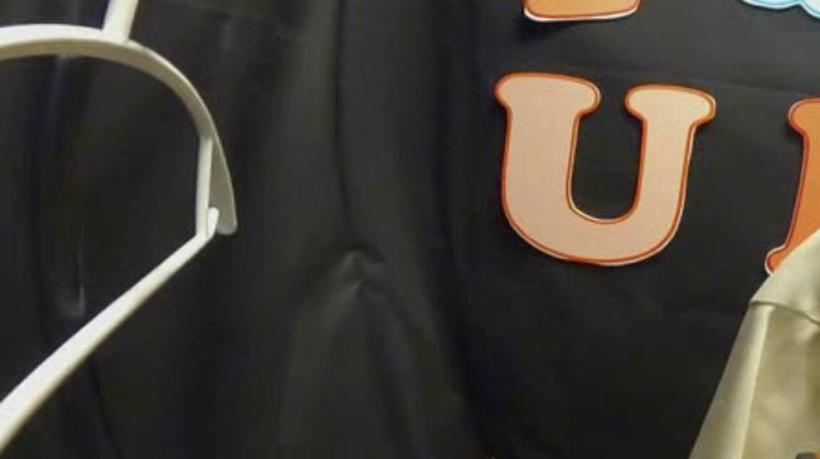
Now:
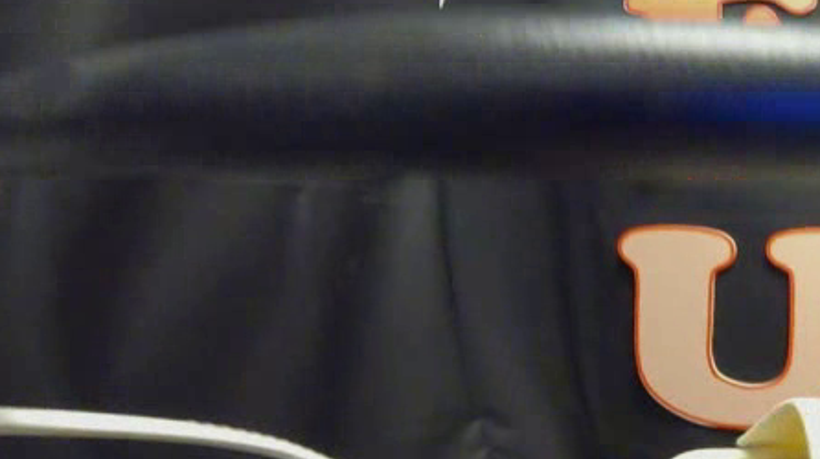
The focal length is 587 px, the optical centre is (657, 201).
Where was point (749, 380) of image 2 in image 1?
[601, 216]
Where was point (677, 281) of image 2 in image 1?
[545, 123]
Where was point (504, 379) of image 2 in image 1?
[382, 210]
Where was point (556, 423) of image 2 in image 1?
[420, 260]
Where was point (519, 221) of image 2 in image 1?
[410, 69]
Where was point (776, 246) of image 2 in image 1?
[635, 98]
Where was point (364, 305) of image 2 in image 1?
[272, 132]
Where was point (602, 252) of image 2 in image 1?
[478, 98]
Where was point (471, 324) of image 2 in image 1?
[357, 159]
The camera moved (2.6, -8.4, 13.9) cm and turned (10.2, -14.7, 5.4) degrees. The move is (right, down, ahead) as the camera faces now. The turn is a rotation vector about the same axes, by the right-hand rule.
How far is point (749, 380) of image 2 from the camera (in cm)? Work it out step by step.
Match in image 1: (601, 216)
Lens distortion: too large to triangulate
Depth ≈ 72.2 cm
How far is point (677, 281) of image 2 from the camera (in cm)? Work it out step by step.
Match in image 1: (545, 123)
Lens distortion: too large to triangulate
Depth ≈ 75.9 cm
